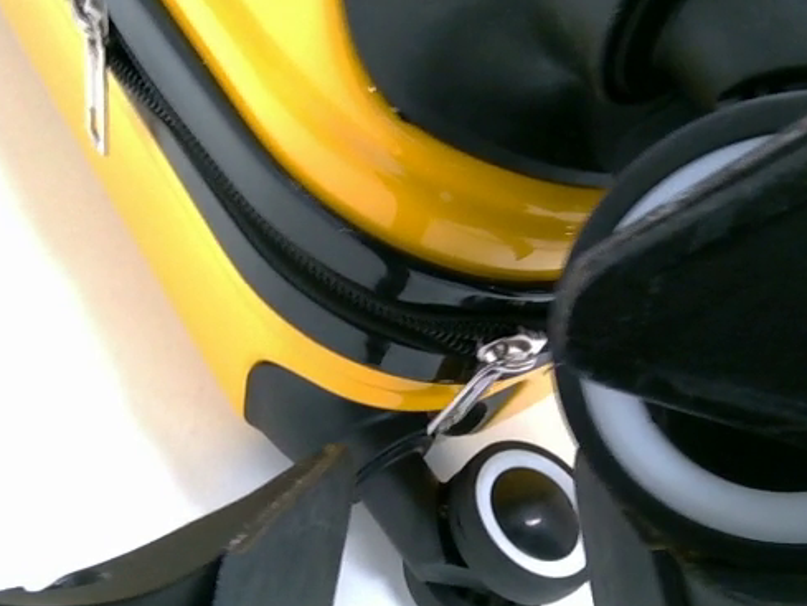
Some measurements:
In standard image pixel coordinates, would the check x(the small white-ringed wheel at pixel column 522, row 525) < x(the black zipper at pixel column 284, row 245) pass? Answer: No
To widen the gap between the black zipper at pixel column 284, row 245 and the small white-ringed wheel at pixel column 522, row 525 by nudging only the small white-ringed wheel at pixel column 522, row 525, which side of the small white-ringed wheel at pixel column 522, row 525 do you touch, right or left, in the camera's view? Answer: Left
